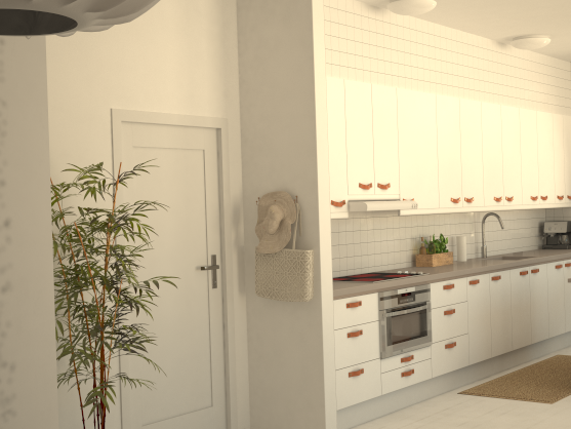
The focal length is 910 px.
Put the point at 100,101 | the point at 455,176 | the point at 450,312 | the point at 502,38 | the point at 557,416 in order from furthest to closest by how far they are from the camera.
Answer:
the point at 502,38 → the point at 455,176 → the point at 450,312 → the point at 557,416 → the point at 100,101

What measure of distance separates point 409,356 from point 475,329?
102cm

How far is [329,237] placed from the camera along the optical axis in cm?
560

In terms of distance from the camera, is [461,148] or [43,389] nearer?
[43,389]

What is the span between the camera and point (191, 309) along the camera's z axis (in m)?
5.57

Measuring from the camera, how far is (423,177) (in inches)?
279

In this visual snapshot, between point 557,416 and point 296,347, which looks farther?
point 557,416

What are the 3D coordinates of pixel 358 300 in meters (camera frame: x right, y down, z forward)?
(0.48, 0.56, 5.93)

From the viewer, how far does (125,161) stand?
5167 millimetres

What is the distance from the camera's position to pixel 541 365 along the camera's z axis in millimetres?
7866

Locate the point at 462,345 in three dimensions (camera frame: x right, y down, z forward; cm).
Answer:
(138, 102, 706)

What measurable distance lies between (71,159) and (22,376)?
2469mm

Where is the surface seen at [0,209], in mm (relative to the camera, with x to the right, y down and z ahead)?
(-770, -12, 2471)

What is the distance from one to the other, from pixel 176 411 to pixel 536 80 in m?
5.26

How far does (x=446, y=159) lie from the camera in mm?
7379

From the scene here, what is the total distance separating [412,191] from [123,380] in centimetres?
287

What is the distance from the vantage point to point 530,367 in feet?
25.6

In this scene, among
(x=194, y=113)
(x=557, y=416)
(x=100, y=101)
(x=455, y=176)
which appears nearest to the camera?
(x=100, y=101)

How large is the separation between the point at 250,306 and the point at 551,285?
12.2ft

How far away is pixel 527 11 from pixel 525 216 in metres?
2.96

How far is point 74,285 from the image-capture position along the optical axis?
4595 mm

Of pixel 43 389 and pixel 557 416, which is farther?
pixel 557 416

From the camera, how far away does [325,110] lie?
5.60 meters
